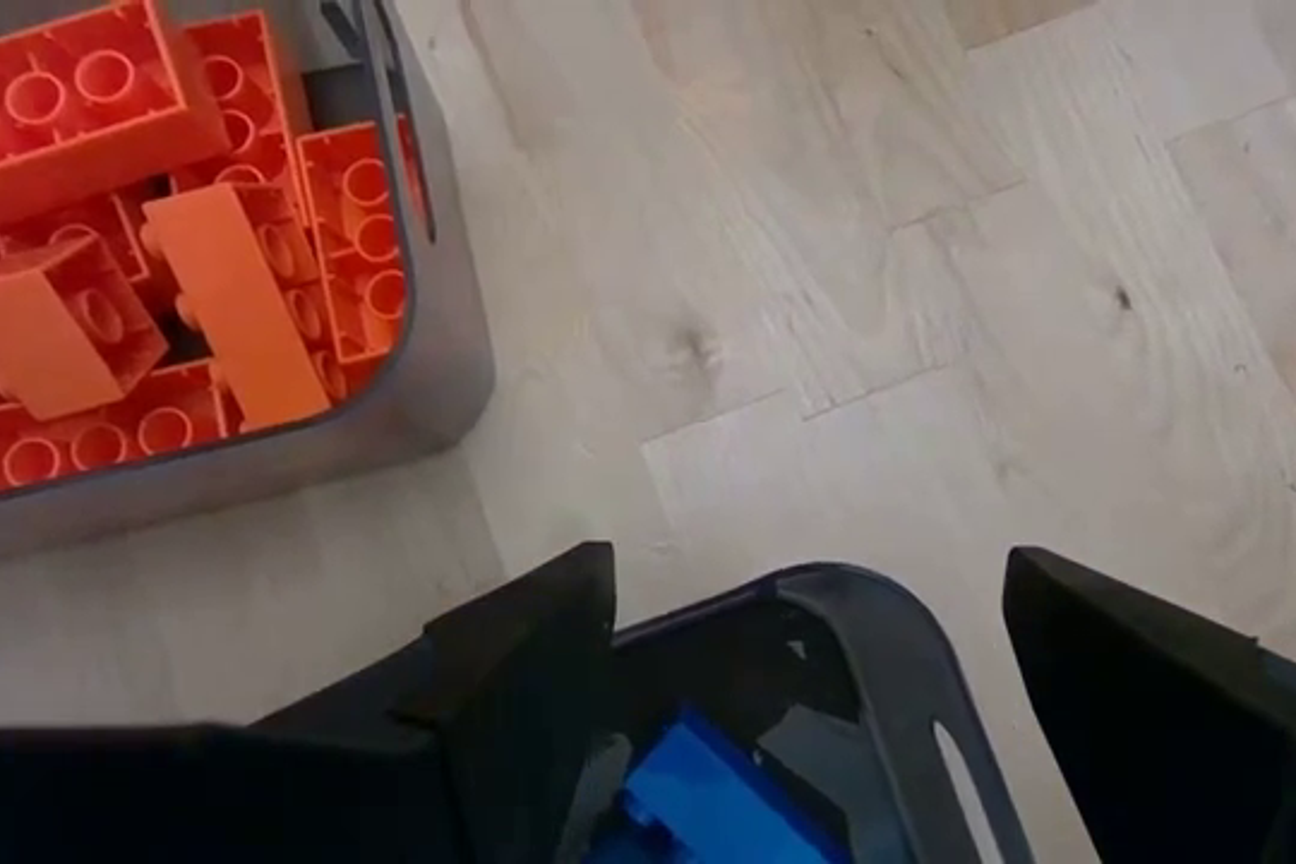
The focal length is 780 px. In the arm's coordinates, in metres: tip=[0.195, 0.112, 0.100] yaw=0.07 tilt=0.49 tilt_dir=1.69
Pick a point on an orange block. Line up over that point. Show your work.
Orange block: pixel (68, 337)
Where the gripper would land: (796, 553)
Gap right in the image: about -0.160 m
Gap up in the image: about 0.046 m
Image right, in the arm's axes = (cos(yaw), sin(yaw)) = (cos(0.07), sin(0.07)) = (0.998, 0.070)
Image up, in the arm's axes = (-sin(yaw), cos(yaw)) = (-0.070, 0.998)
Move = gap right * image right + gap up * image up = -0.160 * (0.998, 0.070) + 0.046 * (-0.070, 0.998) = (-0.163, 0.035) m
Goal = tip + move = (0.195, 0.112) + (-0.163, 0.035) = (0.032, 0.147) m
Distance to move = sqrt((-0.163)^2 + 0.035^2) = 0.167 m
Lined up before the move (within 0.02 m)? 0.167 >= 0.02, so no
